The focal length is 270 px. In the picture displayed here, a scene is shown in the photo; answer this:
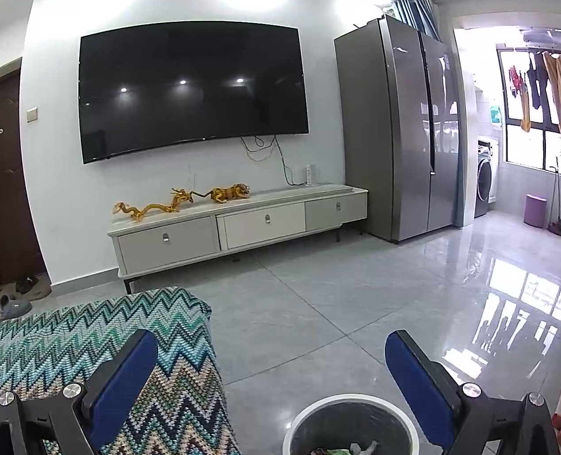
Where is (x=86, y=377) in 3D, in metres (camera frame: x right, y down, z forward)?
(-0.276, 0.205, 0.269)

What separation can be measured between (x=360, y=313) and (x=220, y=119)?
4.684ft

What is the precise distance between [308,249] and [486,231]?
6.083 feet

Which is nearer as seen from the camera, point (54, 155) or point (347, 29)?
point (54, 155)

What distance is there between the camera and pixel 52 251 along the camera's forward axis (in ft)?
4.46

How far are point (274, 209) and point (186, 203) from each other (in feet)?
1.84

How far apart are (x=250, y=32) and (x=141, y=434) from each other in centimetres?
212.9

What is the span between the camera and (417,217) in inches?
77.30

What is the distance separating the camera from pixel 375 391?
29.02 inches

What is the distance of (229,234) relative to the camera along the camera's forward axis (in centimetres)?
163.9

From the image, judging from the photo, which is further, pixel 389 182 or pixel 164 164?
pixel 389 182

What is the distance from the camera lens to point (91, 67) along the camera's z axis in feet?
3.83

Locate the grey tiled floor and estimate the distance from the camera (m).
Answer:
[343,301], 1.287 m

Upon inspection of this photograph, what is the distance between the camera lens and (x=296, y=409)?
0.70 metres

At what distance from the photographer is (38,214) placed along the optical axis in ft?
4.15

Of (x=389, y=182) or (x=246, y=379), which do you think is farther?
(x=389, y=182)

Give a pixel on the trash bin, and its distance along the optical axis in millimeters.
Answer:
(407,423), 376 millimeters

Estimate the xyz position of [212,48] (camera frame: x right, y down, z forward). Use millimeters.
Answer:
(-433, -1215, 1503)

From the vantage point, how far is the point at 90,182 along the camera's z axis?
1.41 metres
